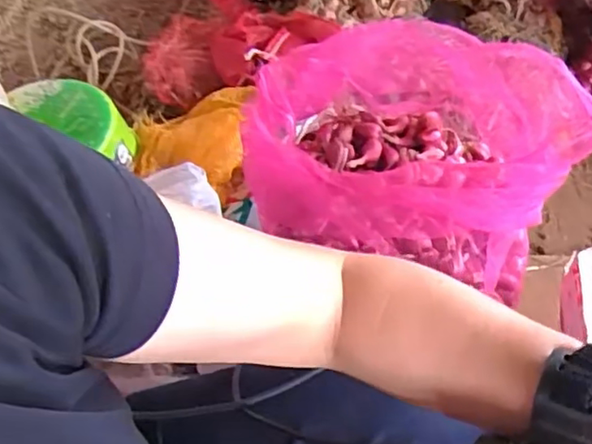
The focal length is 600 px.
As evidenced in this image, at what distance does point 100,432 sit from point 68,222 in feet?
0.306

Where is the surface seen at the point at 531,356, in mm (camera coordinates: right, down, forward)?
(122, 70, 296)

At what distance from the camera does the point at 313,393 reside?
1.492 feet

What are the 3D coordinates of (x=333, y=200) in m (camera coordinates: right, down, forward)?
(0.038, -0.021, 0.593)

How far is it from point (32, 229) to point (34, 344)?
41 millimetres

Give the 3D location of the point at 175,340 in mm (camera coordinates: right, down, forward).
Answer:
(-60, 60, 309)

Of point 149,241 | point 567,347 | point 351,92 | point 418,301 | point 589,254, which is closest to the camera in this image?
point 149,241

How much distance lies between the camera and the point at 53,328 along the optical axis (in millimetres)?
232

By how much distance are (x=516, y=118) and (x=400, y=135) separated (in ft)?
0.421

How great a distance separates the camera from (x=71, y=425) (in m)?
0.247

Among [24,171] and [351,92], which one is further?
[351,92]

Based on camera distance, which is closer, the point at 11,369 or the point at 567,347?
the point at 11,369

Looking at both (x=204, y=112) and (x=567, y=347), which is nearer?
(x=567, y=347)

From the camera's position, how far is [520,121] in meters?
0.572

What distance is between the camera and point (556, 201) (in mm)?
1126

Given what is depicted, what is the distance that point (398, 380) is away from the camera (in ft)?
1.135

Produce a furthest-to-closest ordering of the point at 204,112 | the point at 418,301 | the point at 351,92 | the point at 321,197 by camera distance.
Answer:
the point at 204,112, the point at 351,92, the point at 321,197, the point at 418,301

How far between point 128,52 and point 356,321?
121.1 cm

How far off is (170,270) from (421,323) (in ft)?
0.449

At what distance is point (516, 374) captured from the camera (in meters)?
0.296

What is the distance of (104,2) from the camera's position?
1.636 meters

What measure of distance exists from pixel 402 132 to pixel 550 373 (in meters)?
0.416

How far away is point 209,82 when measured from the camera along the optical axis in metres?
1.189
